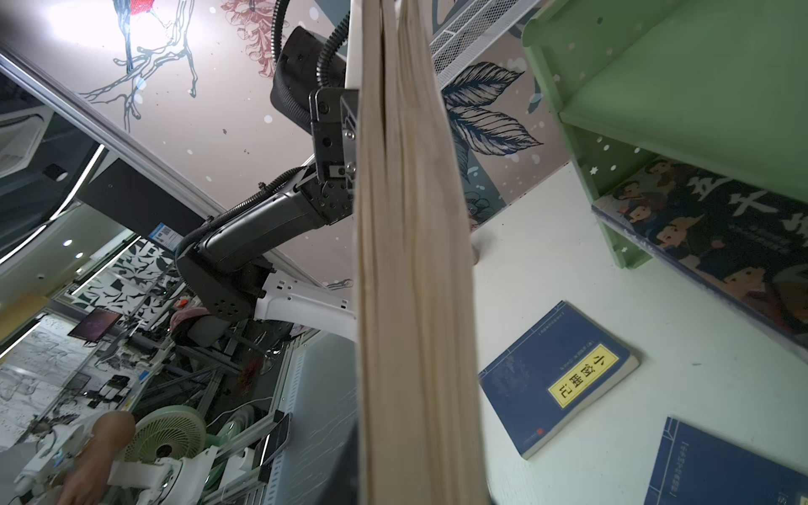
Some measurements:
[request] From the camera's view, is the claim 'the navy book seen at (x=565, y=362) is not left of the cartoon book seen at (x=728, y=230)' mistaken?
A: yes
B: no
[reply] A
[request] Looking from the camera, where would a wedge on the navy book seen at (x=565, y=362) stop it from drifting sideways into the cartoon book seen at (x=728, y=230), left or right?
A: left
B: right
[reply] B
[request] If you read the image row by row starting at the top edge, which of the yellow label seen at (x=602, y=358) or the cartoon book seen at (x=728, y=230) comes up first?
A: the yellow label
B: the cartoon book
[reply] B
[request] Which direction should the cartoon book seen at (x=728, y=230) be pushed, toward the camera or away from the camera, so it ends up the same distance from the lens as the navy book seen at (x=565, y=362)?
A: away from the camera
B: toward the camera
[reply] A
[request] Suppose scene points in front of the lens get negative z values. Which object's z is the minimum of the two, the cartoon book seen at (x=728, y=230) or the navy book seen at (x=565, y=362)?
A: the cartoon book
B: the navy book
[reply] B
